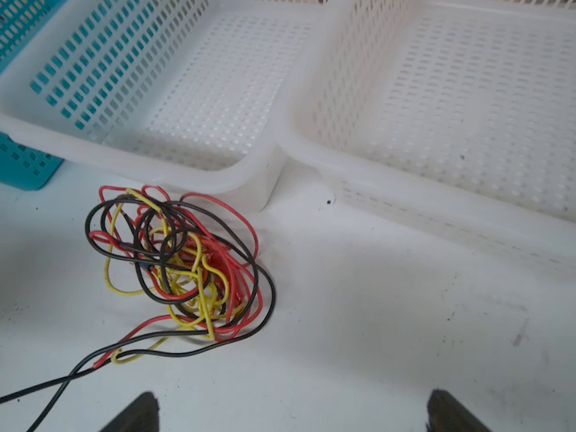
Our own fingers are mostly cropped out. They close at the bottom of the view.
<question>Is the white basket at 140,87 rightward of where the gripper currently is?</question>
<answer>no</answer>
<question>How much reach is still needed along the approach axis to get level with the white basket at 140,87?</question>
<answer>~32.1 cm</answer>
